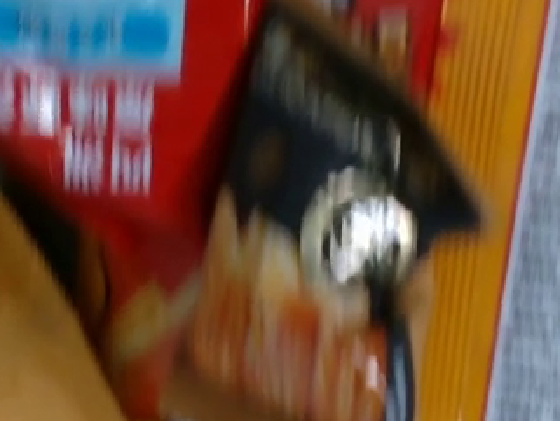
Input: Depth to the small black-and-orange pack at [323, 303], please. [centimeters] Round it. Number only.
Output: 19
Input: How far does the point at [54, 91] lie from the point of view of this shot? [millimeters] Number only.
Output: 197
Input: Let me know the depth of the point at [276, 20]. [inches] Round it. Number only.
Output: 8
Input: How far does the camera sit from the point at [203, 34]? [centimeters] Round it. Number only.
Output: 20
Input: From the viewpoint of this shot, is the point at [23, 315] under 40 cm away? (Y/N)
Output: Y
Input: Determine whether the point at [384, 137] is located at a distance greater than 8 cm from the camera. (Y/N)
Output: Y
